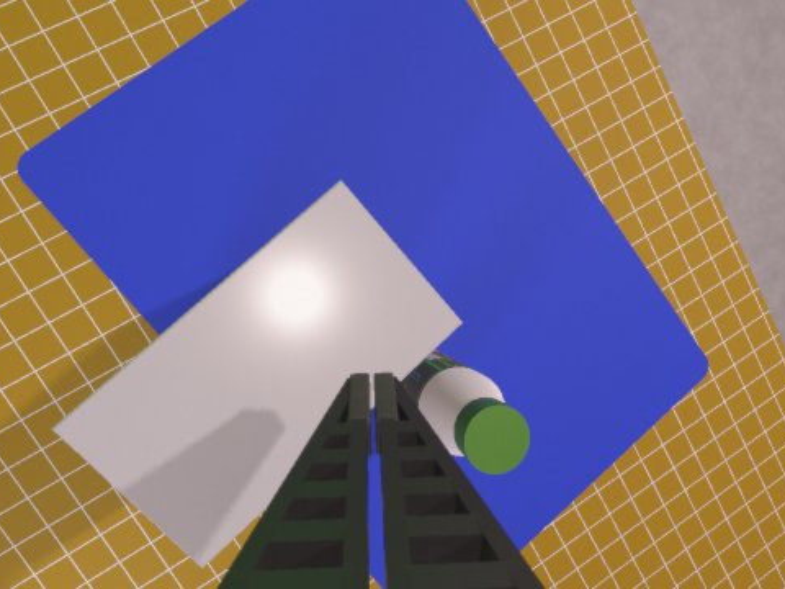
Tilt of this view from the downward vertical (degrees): 12°
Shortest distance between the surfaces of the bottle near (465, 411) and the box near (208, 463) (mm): 36 mm
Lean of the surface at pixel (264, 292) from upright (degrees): 90°
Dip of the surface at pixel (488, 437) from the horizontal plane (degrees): 0°
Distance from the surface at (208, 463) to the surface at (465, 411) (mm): 108 mm
